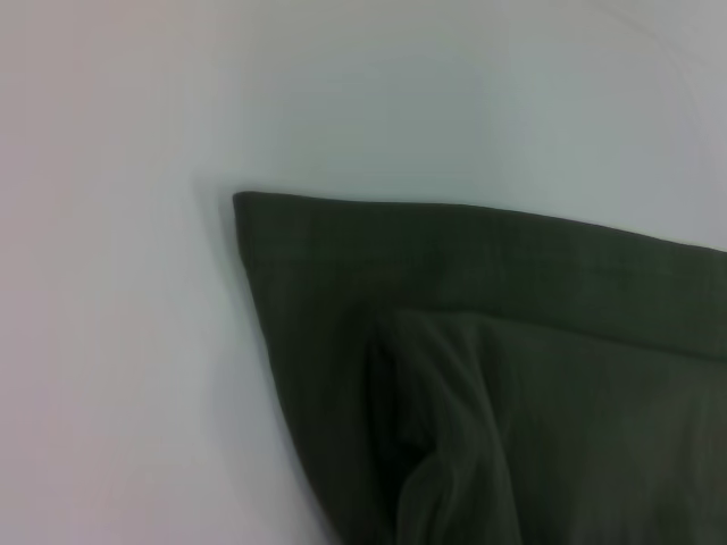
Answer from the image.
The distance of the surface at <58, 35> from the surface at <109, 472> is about 12.3 centimeters.
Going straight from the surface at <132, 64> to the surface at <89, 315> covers 7.8 centimeters.
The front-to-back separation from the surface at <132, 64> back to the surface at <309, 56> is 3.9 centimeters.
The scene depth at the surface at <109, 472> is 17.4 centimeters.
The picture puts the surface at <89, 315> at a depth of 18.2 centimeters.
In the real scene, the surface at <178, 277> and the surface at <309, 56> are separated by 9.9 centimeters, point to point.
